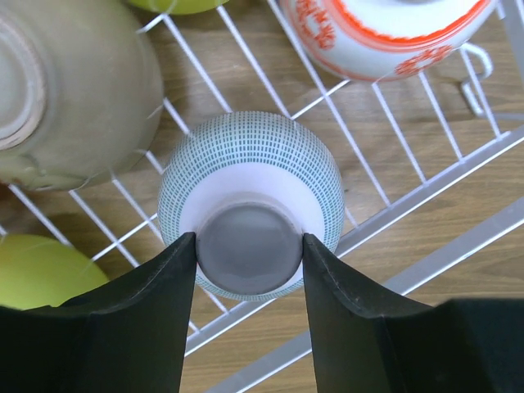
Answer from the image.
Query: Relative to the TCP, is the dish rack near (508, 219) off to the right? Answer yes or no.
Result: yes
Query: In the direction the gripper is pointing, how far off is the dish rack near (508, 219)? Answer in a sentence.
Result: Moving straight along its axis, the tool tip reaches the level of the dish rack near (508, 219) after 7 mm.
